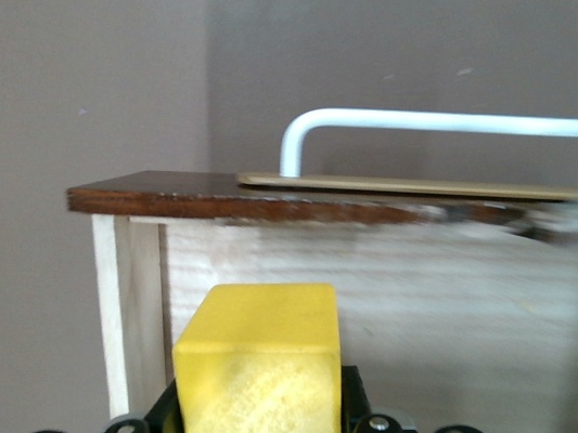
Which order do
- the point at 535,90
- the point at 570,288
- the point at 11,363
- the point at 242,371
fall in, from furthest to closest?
the point at 11,363
the point at 535,90
the point at 570,288
the point at 242,371

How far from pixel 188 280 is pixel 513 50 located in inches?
10.76

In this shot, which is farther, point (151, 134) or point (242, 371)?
point (151, 134)

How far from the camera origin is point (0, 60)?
0.321 m

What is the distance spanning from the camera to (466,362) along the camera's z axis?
24.2 cm

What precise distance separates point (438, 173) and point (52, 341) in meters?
0.369

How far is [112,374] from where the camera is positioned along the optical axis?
19.2cm

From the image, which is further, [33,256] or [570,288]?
[33,256]

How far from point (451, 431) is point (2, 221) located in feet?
1.249

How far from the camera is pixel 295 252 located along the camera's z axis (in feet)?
0.760

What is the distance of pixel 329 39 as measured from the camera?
0.999 feet

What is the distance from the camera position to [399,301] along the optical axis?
0.235 meters

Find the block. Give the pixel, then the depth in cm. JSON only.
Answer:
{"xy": [258, 383], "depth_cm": 12.6}

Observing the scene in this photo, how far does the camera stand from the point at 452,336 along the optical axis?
239 mm

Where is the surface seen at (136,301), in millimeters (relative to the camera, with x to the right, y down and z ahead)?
(-74, 41, 201)

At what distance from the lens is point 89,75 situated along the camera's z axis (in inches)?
12.58

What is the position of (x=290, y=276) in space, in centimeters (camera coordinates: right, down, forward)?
(0.1, 3.4, 23.5)

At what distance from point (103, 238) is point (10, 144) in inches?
8.77
